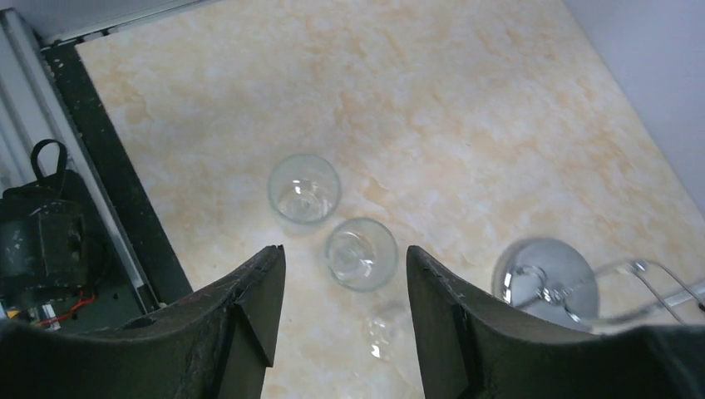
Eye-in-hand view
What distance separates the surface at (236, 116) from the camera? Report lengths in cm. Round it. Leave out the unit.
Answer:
45
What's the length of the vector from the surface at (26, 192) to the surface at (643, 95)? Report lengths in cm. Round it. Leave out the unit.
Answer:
78
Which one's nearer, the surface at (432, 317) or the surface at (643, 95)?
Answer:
surface at (432, 317)
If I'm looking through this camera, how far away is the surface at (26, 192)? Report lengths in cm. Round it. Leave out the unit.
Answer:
27
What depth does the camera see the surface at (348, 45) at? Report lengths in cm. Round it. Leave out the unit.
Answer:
50
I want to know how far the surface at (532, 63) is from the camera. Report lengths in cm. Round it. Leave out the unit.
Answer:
56
